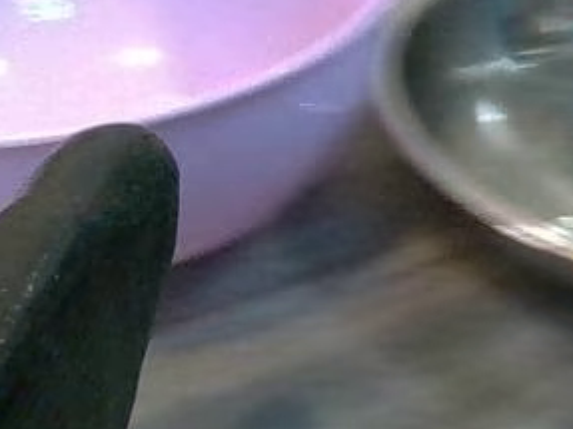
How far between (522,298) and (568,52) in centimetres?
9.5

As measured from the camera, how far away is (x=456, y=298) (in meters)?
0.18

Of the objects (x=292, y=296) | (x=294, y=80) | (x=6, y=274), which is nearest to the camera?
(x=6, y=274)

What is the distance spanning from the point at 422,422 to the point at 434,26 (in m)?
0.11

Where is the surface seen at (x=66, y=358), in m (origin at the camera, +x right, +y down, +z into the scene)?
(-0.018, 0.012, 0.071)

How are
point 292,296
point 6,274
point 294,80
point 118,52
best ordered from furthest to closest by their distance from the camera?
point 118,52 > point 292,296 > point 294,80 > point 6,274

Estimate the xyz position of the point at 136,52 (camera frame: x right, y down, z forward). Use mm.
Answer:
(-41, -46, 229)

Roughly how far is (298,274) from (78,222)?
0.12 meters

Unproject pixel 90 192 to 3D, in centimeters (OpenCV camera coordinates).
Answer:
(-1.9, -0.2, 8.1)

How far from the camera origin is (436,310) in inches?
6.92

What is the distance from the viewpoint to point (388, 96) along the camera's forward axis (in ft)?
0.61

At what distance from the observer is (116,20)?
0.23 m

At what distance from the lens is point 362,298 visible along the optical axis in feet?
0.59

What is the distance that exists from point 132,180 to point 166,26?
15.0cm

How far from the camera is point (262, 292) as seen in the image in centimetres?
18.4

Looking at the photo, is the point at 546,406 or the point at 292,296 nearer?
the point at 546,406

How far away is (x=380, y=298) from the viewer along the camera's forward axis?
180 mm

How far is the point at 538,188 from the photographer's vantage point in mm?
199

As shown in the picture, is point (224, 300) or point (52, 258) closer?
point (52, 258)

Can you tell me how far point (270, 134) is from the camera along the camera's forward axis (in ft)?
0.50

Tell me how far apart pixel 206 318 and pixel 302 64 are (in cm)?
6.5

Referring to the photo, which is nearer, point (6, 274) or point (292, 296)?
point (6, 274)
